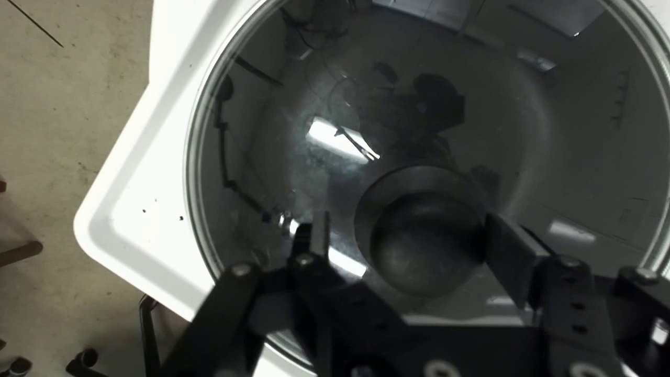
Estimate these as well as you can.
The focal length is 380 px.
Measured from the camera, the farther of the dark knob seen at (426,245) and the spot at (101,139) is the spot at (101,139).
The distance from the camera to the spot at (108,283) is 137.4 centimetres.
The distance between the lens and the spot at (509,131) is 27.1 centimetres.
Checking the spot at (233,345) against the spot at (12,250), the farther from the camera turns out to be the spot at (12,250).
Of the spot at (133,214) and the spot at (6,241), the camera is farther from the spot at (6,241).
The distance of the spot at (509,131) from the dark knob seen at (426,245) is about 15.2 centimetres.
